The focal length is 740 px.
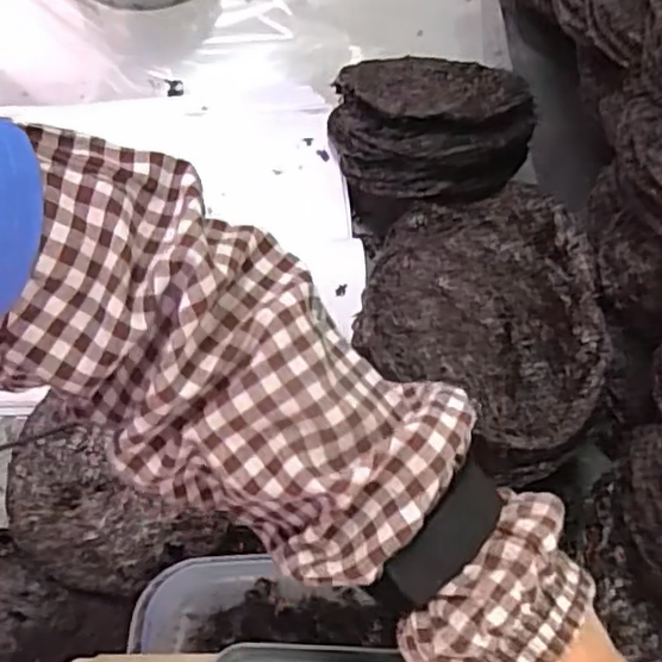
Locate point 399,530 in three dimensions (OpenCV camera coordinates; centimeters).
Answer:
(2.5, 7.3, 27.7)

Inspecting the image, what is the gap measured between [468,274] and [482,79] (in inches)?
11.65

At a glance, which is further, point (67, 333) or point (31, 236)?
point (67, 333)

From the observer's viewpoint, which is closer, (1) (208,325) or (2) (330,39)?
(1) (208,325)

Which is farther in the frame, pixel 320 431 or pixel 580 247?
pixel 580 247

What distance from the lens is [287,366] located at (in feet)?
0.911

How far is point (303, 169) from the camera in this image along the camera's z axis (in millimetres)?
834

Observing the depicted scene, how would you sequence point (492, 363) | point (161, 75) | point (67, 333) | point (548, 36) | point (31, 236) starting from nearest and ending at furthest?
point (31, 236) < point (67, 333) < point (492, 363) < point (161, 75) < point (548, 36)

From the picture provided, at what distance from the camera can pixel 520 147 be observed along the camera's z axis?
736mm

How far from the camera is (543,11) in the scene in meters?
0.980

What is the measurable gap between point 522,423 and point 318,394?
29.6cm

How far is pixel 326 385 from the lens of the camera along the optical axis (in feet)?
0.928

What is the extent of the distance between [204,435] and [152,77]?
2.423 feet

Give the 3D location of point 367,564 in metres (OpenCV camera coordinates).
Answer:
(0.013, 0.087, 0.280)

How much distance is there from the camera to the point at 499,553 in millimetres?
291

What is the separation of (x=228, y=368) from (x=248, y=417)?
0.021m

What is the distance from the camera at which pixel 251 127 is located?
0.876 m

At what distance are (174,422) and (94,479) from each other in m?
0.370

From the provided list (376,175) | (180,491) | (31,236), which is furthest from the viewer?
(376,175)

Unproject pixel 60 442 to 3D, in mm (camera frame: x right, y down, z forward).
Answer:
(-235, 96, 628)

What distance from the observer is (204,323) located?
283 millimetres

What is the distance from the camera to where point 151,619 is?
476 millimetres

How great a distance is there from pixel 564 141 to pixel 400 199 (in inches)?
10.50
